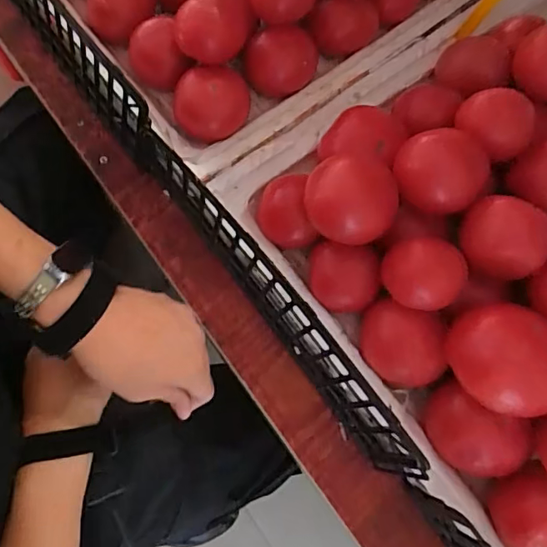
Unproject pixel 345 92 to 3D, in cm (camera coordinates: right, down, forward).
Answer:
(7.0, -18.9, 53.0)

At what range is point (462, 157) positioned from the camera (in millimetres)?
452

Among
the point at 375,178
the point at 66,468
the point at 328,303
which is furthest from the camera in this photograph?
the point at 328,303

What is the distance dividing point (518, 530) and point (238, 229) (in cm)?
32.0

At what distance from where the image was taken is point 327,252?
478mm

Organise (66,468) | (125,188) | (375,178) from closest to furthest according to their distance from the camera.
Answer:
(66,468) < (375,178) < (125,188)

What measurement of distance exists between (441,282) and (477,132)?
14.4 centimetres

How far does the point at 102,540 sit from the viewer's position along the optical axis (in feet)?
1.532

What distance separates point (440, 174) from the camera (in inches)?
17.81

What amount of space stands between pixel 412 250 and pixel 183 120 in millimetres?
250

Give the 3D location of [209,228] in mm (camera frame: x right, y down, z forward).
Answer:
(-67, -47, 503)

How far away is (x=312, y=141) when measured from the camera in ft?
1.705

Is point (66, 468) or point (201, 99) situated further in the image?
point (201, 99)

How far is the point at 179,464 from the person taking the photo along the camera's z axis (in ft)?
1.826

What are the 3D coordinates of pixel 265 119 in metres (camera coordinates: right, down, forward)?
(-0.011, -0.158, 0.511)

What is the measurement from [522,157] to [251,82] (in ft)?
0.892

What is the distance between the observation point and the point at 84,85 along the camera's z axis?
1.737ft

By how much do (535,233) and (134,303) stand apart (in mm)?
317

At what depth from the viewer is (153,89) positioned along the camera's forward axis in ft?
1.725

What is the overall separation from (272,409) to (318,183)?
0.224 meters

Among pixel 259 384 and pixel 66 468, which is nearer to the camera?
pixel 66 468

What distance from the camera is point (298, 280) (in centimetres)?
48.6

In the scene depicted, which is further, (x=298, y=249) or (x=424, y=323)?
(x=298, y=249)
